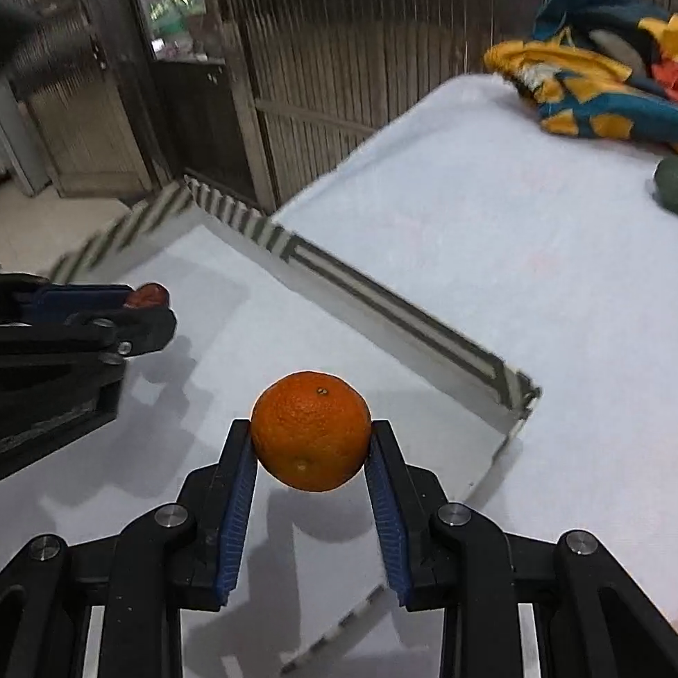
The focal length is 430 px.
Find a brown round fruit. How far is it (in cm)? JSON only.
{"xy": [308, 427], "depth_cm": 10.7}
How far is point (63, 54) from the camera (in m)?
1.34
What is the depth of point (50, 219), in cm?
196.4
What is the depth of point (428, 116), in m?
0.36
